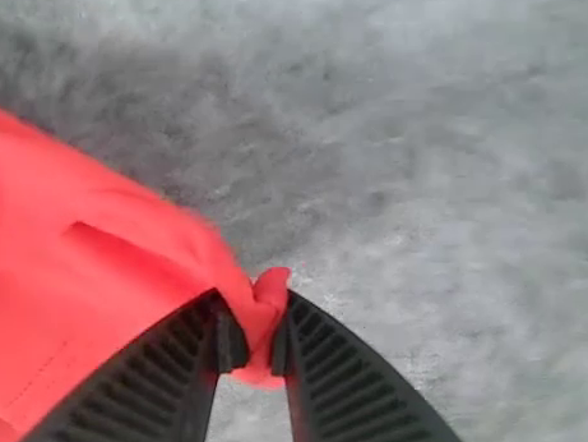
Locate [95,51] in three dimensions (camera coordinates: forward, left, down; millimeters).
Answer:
(187, 65, -55)

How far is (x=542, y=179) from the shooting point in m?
0.21

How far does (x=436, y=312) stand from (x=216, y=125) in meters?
0.11

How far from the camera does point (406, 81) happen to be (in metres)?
0.19

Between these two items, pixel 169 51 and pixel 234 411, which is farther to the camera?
pixel 234 411

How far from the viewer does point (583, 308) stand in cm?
22.7

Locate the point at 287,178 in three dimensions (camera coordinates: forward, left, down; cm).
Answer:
(20.5, 0.2, -1.5)

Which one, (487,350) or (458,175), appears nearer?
(458,175)

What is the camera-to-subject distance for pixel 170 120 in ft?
0.65

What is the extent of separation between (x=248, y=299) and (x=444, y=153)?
0.345 ft

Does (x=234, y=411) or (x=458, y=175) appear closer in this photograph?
(x=458, y=175)

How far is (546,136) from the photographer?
200mm

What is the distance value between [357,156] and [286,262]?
49 millimetres

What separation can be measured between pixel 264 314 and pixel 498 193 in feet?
0.38

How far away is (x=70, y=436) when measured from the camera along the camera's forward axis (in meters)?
0.08

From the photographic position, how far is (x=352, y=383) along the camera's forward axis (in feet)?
0.33

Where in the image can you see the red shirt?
(13,270)

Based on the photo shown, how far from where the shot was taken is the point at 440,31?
0.608 feet
